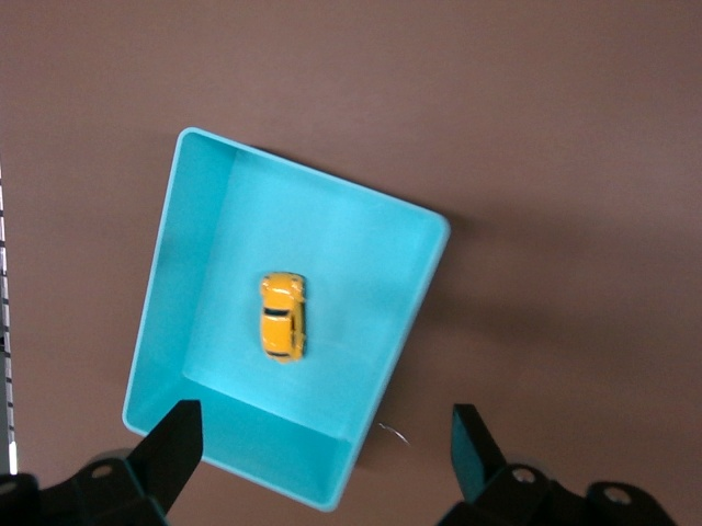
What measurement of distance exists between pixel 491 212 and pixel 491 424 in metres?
0.249

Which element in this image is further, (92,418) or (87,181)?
(92,418)

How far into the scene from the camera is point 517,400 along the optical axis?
1.589 ft

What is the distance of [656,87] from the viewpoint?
392 mm

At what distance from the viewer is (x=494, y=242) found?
1.468 feet

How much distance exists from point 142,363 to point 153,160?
0.226 m

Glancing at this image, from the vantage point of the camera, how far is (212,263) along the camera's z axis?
0.498 m

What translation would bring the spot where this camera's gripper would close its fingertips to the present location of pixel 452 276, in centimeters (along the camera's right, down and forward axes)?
(11.7, -5.2, 29.8)

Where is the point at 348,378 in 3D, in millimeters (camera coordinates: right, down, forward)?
(-7, 133, 509)

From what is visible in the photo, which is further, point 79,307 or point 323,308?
point 79,307

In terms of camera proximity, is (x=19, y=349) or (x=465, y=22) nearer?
(x=465, y=22)

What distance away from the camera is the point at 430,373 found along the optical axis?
1.616 ft

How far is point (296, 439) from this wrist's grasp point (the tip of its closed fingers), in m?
0.364

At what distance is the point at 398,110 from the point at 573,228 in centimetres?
21.5

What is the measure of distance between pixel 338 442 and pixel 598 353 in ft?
1.023

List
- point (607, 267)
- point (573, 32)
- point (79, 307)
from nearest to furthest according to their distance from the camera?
point (573, 32) < point (607, 267) < point (79, 307)

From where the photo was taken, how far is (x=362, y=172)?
0.451 m

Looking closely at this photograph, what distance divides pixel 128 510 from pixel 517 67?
449 mm

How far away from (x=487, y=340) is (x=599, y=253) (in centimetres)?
14.6

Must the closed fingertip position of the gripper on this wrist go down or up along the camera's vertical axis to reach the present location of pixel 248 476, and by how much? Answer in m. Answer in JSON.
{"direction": "down", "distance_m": 0.150}

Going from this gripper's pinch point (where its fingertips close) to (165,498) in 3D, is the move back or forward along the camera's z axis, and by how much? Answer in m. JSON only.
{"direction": "back", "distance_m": 0.041}

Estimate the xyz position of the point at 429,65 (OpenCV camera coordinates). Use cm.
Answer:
(7.4, -20.0, 41.7)

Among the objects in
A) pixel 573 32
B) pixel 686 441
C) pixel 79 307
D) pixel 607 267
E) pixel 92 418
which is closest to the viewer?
pixel 573 32

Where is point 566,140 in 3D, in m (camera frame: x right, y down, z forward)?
(0.208, -0.125, 0.414)

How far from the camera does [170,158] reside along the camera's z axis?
0.478 meters

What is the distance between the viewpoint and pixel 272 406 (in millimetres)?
530

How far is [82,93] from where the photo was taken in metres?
0.477
